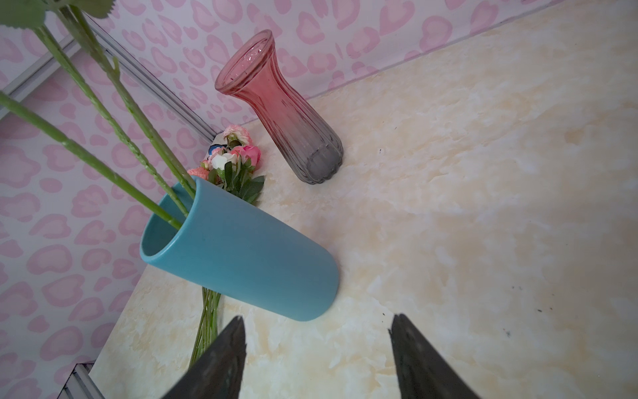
1. How far apart are the spot at (387, 169) and the spot at (335, 32) in real space, point to point?
That's roughly 0.328 m.
2. ok so the spot at (117, 161) and the spot at (274, 360), which one is further away from the camera in this shot
It's the spot at (117, 161).
3. does the spot at (335, 32) sit closer to the lens than the spot at (222, 195) does
No.
4. Estimate how far from the lens the spot at (387, 169) is.
0.356 m, roughly.
5. between the spot at (235, 352) and the spot at (336, 170) which is further from camera
The spot at (336, 170) sits farther back.
6. Measure how far the spot at (235, 352) and the spot at (336, 170) are from each other.
About 0.348 m apart.
